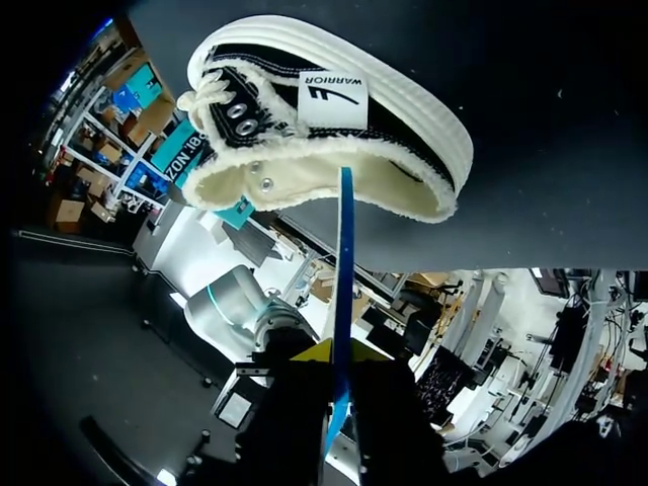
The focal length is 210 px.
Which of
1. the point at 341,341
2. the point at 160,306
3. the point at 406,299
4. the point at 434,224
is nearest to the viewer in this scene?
the point at 341,341

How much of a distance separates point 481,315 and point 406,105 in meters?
1.94

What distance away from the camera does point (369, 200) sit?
154 mm

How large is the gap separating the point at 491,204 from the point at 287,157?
155mm

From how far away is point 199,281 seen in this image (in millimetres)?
3083

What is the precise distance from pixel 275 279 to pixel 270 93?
331.1 centimetres

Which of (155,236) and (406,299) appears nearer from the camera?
(406,299)

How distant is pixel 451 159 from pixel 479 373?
12.834ft

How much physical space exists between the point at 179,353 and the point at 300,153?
3.81 metres

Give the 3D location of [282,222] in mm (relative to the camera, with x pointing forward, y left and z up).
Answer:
(1398, 372, 250)

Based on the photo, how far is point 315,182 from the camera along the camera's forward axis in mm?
151

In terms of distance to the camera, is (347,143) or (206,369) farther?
(206,369)

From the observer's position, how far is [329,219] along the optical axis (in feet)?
1.54

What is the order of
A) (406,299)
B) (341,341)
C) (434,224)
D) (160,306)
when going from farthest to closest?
(160,306), (406,299), (434,224), (341,341)

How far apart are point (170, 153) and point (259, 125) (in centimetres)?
48.0

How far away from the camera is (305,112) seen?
0.08 metres

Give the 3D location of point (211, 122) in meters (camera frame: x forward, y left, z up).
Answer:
(0.082, 0.069, 0.075)

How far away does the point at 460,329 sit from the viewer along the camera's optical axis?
1609 millimetres

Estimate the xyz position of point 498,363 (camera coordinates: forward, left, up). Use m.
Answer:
(2.541, -2.756, -1.798)

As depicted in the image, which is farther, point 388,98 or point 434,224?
point 434,224

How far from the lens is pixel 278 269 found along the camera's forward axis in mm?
3258

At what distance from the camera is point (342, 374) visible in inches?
3.08

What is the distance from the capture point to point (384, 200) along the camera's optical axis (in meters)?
0.15
